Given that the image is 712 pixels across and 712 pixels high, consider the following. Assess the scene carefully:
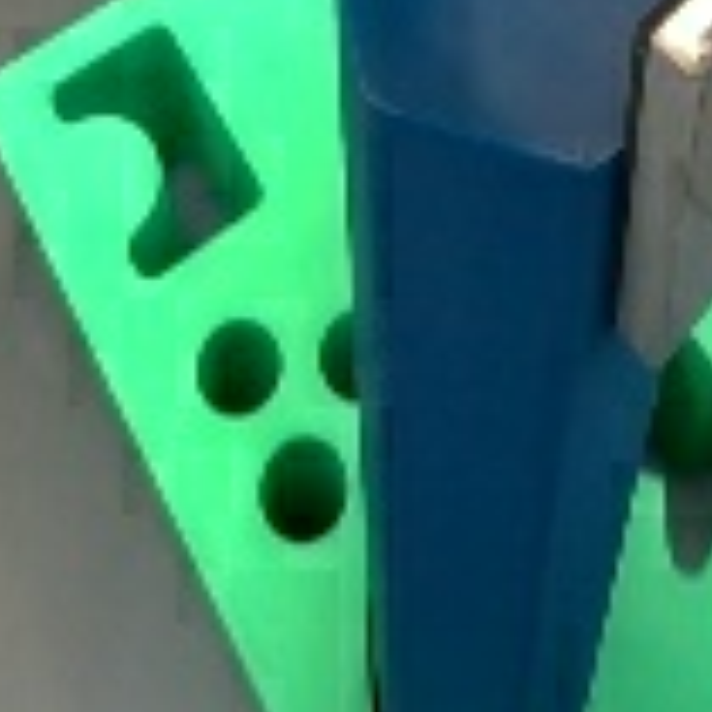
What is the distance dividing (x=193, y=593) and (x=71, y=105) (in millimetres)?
114

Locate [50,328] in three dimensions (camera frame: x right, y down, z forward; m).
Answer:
(-0.095, -0.006, 0.346)

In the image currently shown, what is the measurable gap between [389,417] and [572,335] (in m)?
0.032

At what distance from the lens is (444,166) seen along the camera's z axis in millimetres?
118

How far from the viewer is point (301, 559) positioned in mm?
258

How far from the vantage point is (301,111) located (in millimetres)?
309

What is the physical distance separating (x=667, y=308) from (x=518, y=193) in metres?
0.022

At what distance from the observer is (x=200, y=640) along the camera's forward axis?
0.304 m

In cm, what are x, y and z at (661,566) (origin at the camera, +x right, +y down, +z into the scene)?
(7.5, 3.9, 25.2)

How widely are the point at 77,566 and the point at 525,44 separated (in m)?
0.228

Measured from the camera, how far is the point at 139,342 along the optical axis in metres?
0.282

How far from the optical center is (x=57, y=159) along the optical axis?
0.306 m

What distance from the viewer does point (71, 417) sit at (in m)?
0.333

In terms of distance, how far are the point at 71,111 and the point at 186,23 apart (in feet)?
0.129

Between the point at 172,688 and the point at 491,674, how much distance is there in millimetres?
139

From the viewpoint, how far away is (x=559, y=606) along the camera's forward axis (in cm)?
17.4

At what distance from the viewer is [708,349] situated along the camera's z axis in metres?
0.274

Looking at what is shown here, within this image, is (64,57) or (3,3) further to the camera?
(3,3)

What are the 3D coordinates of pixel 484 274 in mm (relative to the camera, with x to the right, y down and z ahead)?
(16, -7, 127)

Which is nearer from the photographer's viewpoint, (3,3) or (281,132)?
(281,132)
